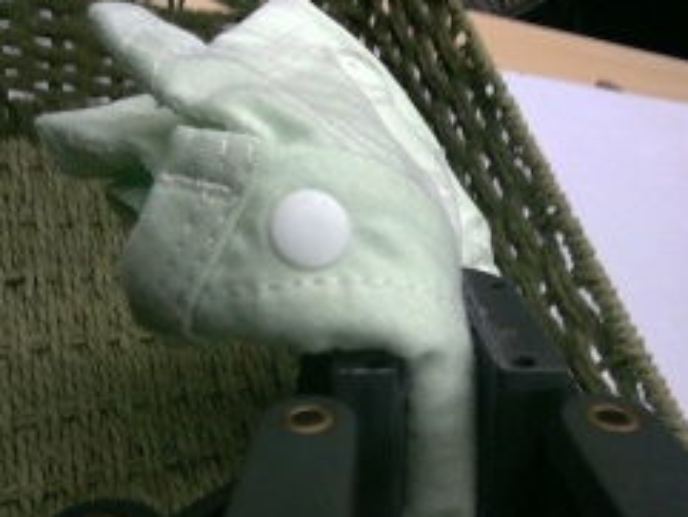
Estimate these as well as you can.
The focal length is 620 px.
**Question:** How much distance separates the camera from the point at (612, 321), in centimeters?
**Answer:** about 17.3 cm

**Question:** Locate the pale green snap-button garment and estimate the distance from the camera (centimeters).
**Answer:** (292, 238), 8.2 cm

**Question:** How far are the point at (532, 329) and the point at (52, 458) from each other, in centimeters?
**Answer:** about 17.4 cm

